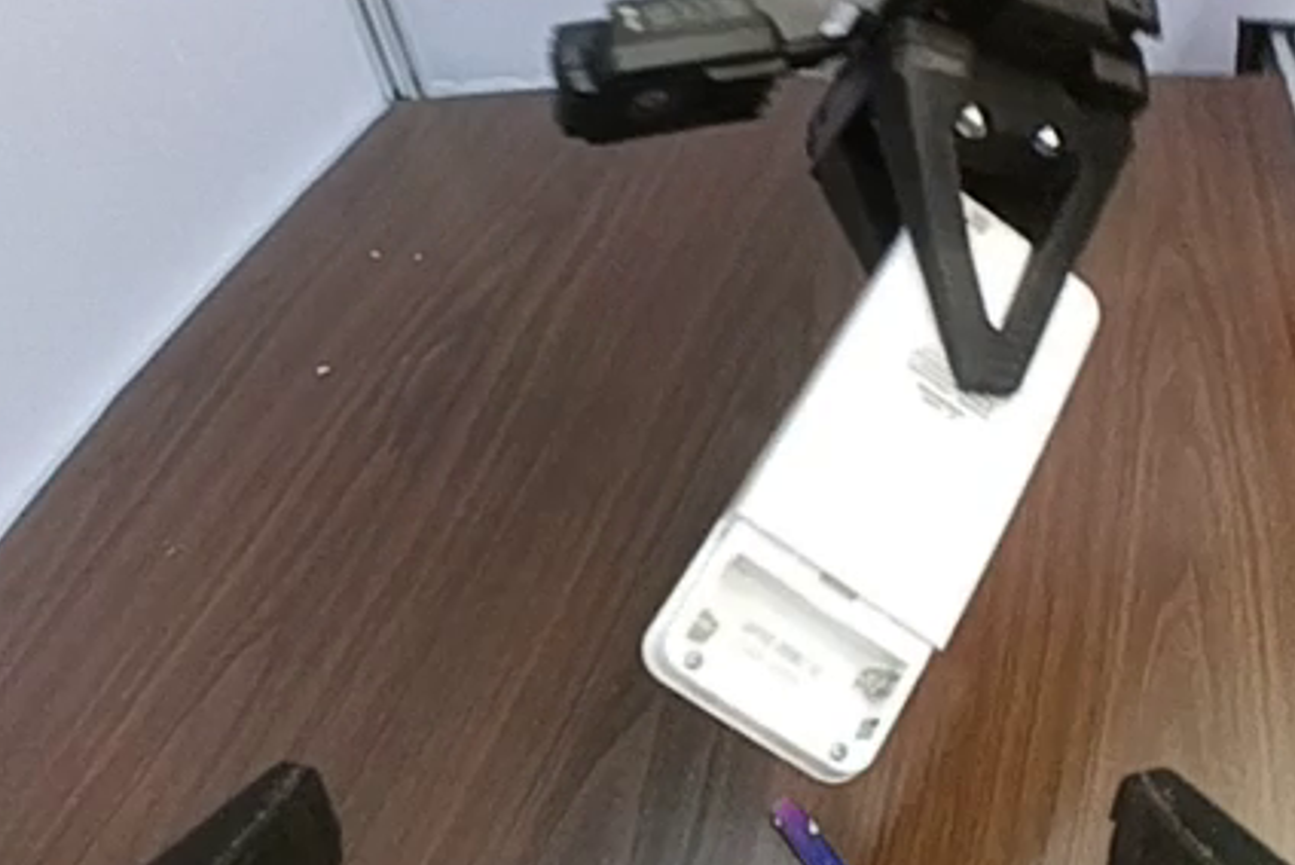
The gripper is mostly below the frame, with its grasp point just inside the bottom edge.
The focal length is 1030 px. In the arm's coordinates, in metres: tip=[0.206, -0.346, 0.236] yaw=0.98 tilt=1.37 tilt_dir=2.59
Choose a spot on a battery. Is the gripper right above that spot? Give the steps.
Battery: at (795, 823)
Spot straight below the gripper: below the picture
Error right in the picture: about -0.020 m
Error up in the picture: about 0.100 m
Picture right, in the arm's axes = (cos(yaw), sin(yaw)) = (cos(0.98), sin(0.98)) = (0.557, 0.830)
Picture up, in the arm's axes = (-sin(yaw), cos(yaw)) = (-0.830, 0.557)
Move = error right * picture right + error up * picture up = -0.020 * (0.557, 0.830) + 0.100 * (-0.830, 0.557) = (-0.094, 0.039) m
Goal = tip + move = (0.206, -0.346) + (-0.094, 0.039) = (0.112, -0.307) m
Distance to move = sqrt((-0.094)^2 + 0.039^2) = 0.102 m
Lined up (within 0.02 m)? 0.102 >= 0.02, so no
